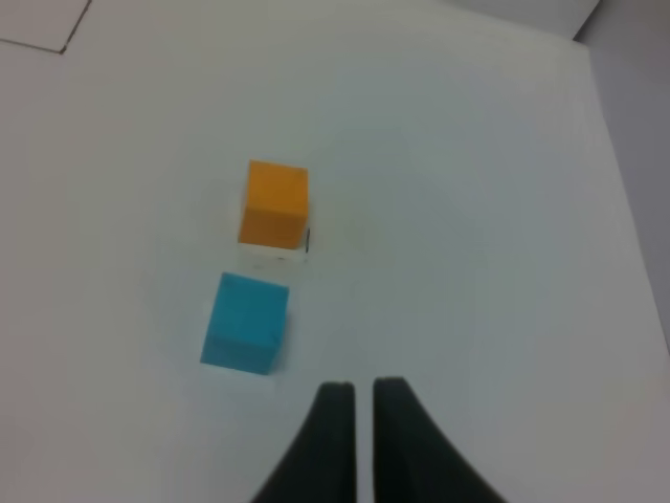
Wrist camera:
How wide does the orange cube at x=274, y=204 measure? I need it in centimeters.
4.0
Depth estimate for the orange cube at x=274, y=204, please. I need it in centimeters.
40.6
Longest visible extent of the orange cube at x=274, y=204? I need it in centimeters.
5.7
